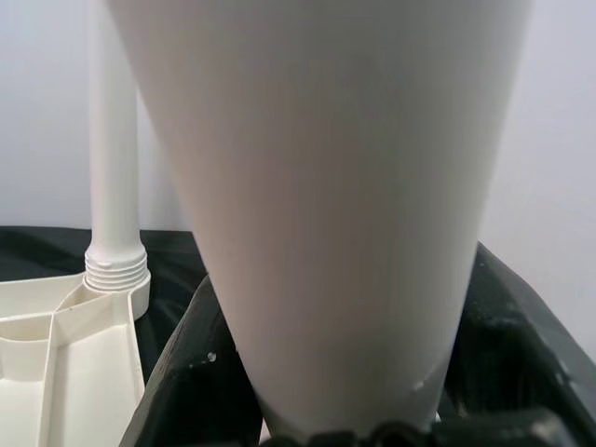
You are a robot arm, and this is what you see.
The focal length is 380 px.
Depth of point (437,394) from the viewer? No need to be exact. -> ~7 centimeters
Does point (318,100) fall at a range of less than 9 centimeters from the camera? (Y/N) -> Y
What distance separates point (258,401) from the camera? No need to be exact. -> ~6 centimeters
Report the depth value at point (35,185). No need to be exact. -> ~40 centimeters
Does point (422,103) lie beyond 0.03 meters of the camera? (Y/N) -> Y
